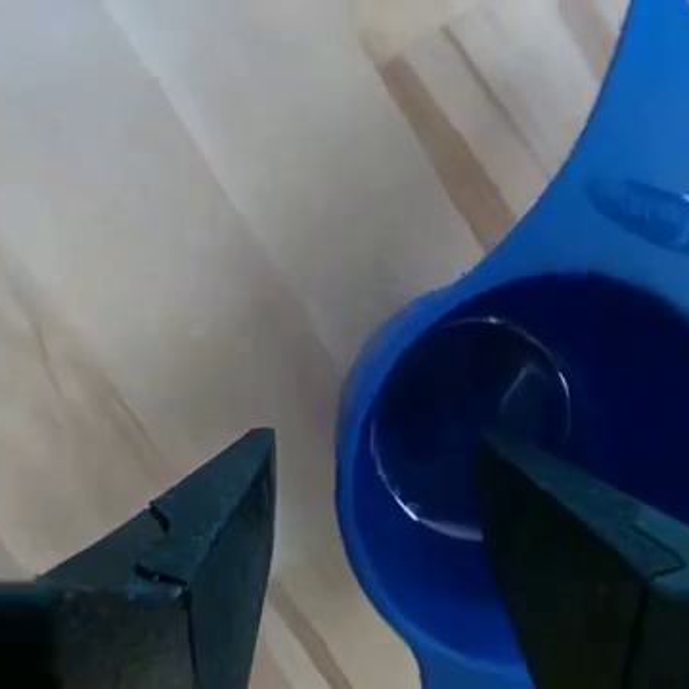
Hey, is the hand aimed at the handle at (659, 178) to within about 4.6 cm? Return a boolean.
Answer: False
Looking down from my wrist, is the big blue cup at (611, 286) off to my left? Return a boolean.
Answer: False
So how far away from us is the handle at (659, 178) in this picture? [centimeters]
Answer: 10.6 cm.
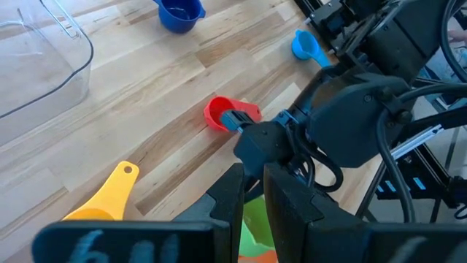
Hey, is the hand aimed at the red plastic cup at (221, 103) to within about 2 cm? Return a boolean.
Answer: False
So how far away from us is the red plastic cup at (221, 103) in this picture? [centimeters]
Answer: 42.8 cm.
